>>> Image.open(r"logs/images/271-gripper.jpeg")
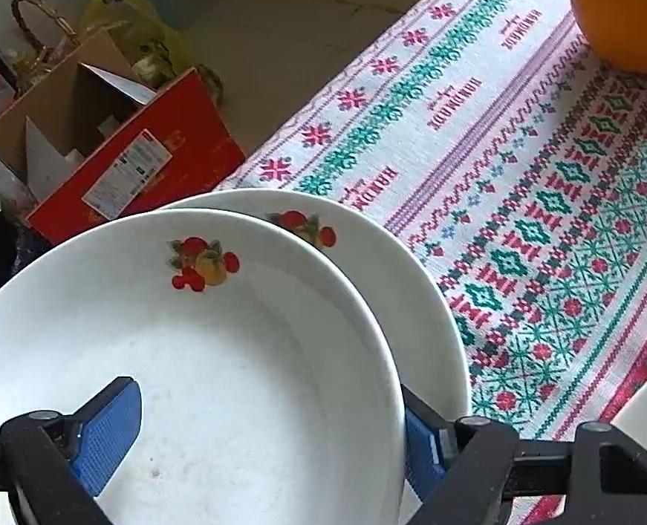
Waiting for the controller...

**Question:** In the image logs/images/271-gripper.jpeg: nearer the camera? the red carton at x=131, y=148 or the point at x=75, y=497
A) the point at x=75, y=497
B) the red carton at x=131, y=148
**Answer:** A

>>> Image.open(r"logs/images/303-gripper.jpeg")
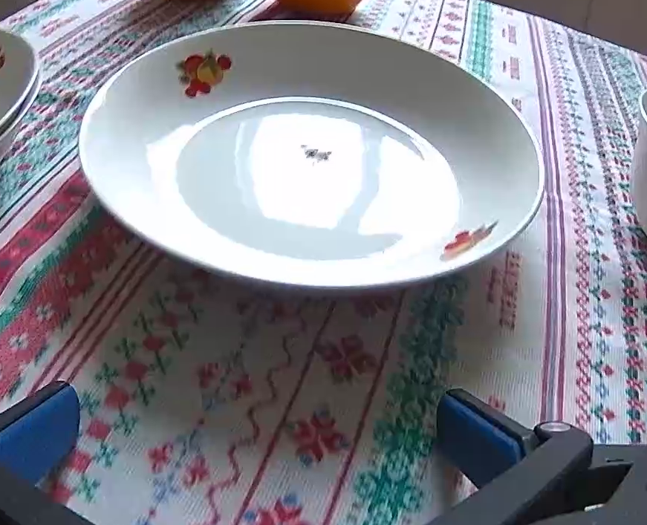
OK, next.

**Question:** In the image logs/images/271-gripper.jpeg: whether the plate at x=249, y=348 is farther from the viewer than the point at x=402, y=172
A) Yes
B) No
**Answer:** B

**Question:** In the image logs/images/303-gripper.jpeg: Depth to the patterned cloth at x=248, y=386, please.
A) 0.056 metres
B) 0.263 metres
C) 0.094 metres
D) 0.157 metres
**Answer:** D

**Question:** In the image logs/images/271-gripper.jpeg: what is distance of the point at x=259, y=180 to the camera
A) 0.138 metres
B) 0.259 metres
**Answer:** B

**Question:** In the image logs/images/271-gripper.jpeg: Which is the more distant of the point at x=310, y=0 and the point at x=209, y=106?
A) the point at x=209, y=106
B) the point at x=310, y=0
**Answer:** B

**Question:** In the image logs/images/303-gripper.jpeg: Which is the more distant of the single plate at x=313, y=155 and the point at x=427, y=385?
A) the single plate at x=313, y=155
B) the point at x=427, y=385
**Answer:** A

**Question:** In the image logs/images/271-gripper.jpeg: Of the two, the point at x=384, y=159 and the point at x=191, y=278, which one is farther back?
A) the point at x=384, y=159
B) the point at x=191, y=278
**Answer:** A

